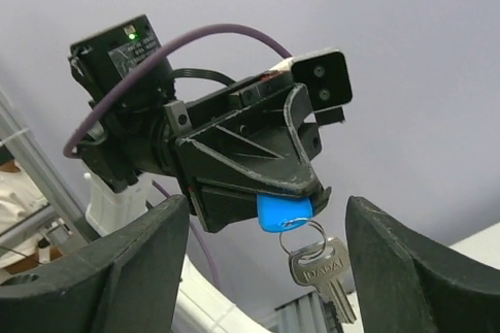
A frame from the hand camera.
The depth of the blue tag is seventeen centimetres.
